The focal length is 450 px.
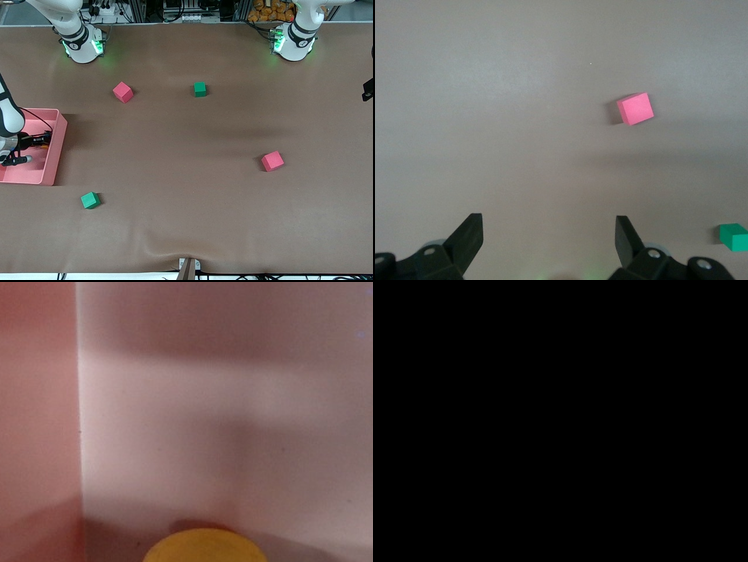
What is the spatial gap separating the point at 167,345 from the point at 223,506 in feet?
0.181

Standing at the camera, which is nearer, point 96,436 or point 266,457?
point 266,457

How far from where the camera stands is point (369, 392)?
0.389ft

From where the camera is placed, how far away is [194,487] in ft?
0.496

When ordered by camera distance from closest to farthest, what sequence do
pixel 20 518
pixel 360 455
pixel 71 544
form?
pixel 360 455
pixel 20 518
pixel 71 544

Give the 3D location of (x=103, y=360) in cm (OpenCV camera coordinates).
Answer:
(-2.6, -1.9, 14.8)

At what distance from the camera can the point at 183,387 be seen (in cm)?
14.0

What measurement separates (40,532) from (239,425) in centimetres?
7.8

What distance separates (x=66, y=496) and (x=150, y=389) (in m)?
0.053

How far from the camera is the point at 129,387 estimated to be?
0.148m

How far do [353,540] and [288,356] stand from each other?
0.061 m

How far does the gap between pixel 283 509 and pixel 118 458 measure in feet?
0.195

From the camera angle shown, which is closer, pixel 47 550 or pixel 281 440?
pixel 281 440

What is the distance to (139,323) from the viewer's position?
0.456ft

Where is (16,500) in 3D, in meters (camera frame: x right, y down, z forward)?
(-0.052, 0.024, 0.144)

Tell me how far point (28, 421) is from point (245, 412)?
6.5 cm

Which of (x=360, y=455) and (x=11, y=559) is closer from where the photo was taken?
(x=360, y=455)

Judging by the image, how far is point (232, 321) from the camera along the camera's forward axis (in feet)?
0.417

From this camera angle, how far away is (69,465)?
16.2 cm

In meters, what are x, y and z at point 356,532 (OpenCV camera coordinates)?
(0.053, 0.034, 0.134)

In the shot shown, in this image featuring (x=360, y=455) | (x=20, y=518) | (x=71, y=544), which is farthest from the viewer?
(x=71, y=544)

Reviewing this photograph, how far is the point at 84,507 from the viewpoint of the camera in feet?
0.571

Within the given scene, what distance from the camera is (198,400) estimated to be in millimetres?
140
